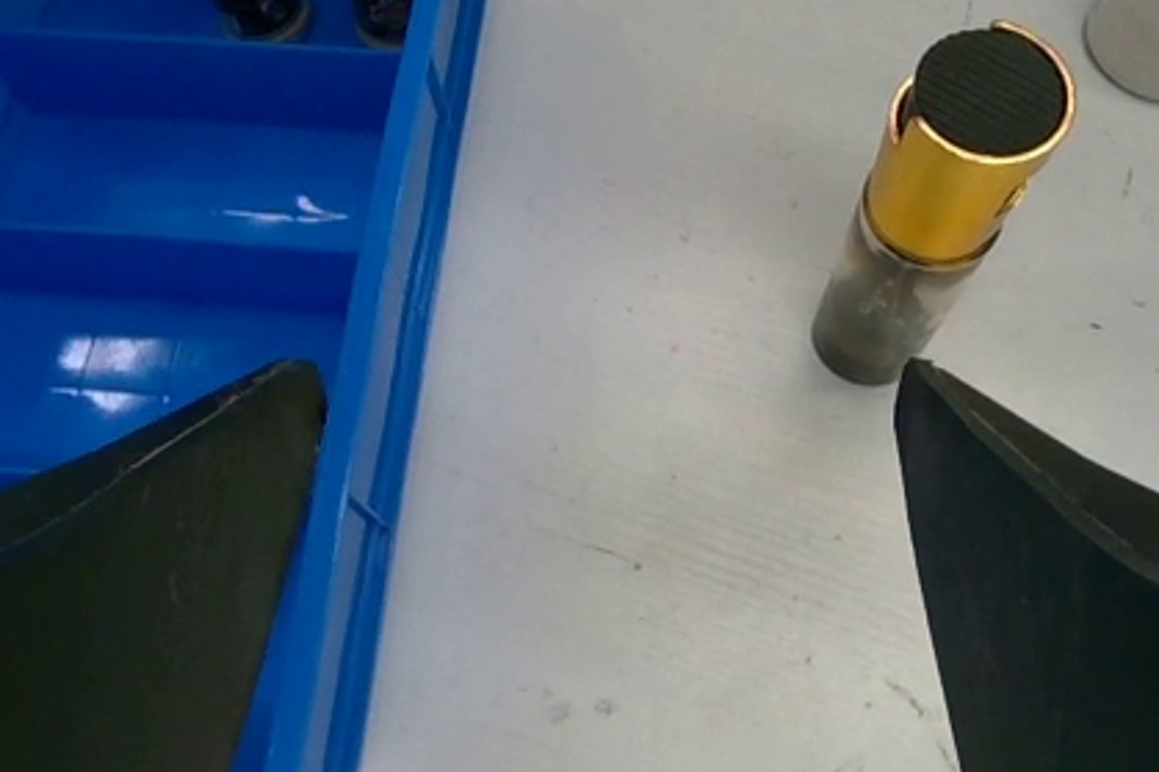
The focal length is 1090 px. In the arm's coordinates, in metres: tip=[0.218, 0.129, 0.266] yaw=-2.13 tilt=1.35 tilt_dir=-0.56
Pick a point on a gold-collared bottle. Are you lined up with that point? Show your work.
Gold-collared bottle: pixel (977, 120)
Going straight down, the gripper lands at: (639, 640)
Offset right in the image ≈ 0.085 m
Offset up in the image ≈ 0.098 m
Image right, in the arm's axes = (cos(yaw), sin(yaw)) = (cos(-2.13), sin(-2.13)) = (-0.531, -0.848)
Image up, in the arm's axes = (-sin(yaw), cos(yaw)) = (0.848, -0.531)
Move = offset right · image right + offset up · image up = 0.085 · (-0.531, -0.848) + 0.098 · (0.848, -0.531) = (0.038, -0.124) m
Goal = tip + move = (0.218, 0.129) + (0.038, -0.124) = (0.256, 0.005) m
Length of the move = √(0.038² + (-0.124)²) = 0.130 m
Lined up (within 0.02 m)? 0.130 ≥ 0.02, so no
